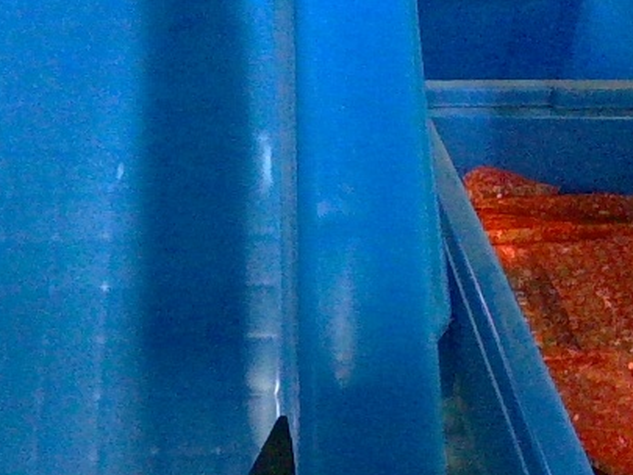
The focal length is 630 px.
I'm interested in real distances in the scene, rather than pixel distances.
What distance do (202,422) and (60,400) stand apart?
5.2cm

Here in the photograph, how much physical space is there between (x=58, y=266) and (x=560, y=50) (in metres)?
0.795

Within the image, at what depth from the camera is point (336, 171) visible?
76mm

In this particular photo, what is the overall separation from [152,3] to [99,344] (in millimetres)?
157

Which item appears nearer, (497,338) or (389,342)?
(389,342)

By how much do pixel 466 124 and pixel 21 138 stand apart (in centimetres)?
31.5

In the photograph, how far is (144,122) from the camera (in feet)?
0.872

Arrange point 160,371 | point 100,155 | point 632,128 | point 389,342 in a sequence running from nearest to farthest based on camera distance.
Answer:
point 389,342 → point 160,371 → point 100,155 → point 632,128

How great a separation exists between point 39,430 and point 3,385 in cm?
2.3

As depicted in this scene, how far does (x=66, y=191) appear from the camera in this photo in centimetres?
25.2

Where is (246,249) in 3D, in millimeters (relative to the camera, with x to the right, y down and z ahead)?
(-28, 5, 244)

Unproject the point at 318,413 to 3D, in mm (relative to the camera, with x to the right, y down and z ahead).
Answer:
(0, 19, 68)

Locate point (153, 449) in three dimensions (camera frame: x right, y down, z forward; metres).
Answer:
(-0.056, 0.074, 0.209)

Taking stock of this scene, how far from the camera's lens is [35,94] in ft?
0.881

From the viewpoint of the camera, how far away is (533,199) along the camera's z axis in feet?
1.502

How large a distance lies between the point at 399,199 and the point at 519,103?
432 mm

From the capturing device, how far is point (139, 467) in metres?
0.206

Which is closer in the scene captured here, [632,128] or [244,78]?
[244,78]

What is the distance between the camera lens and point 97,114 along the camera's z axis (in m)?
0.266

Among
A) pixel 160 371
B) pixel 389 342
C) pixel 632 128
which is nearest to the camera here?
pixel 389 342

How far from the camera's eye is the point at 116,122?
0.265 m

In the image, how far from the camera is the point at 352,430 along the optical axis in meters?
0.068

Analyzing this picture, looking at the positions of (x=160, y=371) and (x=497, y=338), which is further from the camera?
(x=497, y=338)
